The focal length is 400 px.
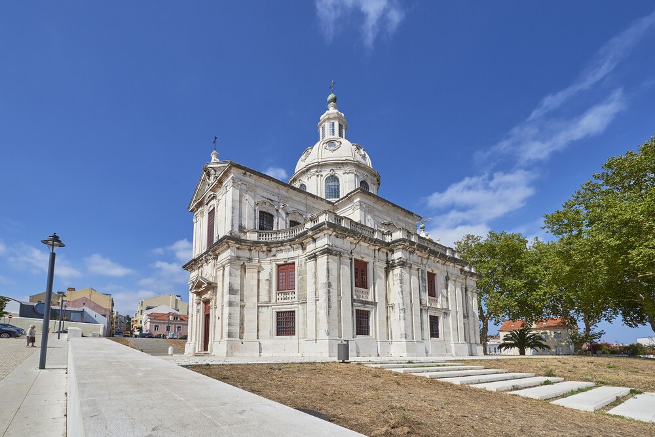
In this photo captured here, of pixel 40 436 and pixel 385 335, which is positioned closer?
pixel 40 436

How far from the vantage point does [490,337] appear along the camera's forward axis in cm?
7919

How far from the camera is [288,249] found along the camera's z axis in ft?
82.5

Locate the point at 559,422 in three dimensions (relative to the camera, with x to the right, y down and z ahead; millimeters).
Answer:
(4390, 3862, 7492)

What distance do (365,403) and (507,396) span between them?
14.2 ft

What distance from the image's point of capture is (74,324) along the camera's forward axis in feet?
161

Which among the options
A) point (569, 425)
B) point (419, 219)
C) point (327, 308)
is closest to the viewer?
point (569, 425)

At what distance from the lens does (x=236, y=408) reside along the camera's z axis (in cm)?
456

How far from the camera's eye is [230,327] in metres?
23.3

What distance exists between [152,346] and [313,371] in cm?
2080

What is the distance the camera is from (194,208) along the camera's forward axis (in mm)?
32969

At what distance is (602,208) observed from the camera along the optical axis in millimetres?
26094

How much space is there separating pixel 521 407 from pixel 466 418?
2.36 metres

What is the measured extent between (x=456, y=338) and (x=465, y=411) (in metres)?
23.2

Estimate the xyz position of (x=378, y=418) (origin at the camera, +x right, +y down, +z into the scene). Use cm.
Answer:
(89, 350, 693)

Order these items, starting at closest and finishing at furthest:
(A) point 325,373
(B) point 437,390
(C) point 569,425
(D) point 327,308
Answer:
(C) point 569,425 < (B) point 437,390 < (A) point 325,373 < (D) point 327,308

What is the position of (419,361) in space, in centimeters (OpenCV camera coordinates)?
(422, 657, 1811)

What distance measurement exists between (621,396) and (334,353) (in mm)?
13224

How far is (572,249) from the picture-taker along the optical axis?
2783 centimetres

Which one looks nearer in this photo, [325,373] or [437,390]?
[437,390]

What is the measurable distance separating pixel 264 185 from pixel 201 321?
34.7 ft

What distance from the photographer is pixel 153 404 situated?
4742mm

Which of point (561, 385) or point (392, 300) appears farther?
point (392, 300)
